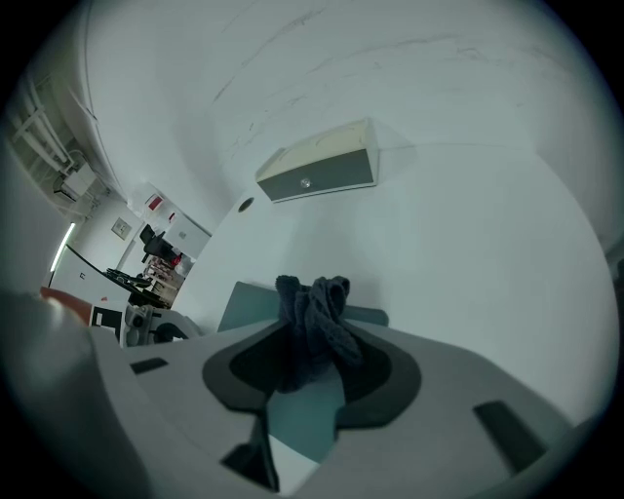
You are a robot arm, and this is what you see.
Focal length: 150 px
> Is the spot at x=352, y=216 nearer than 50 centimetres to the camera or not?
yes
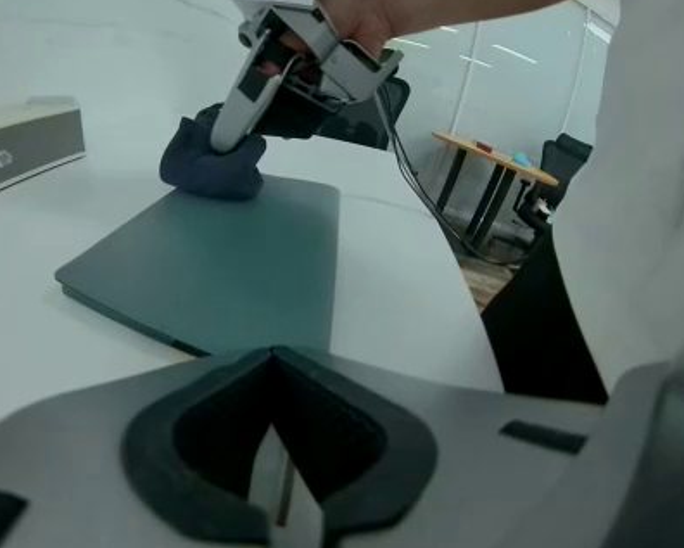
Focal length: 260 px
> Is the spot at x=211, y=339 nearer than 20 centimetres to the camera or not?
yes
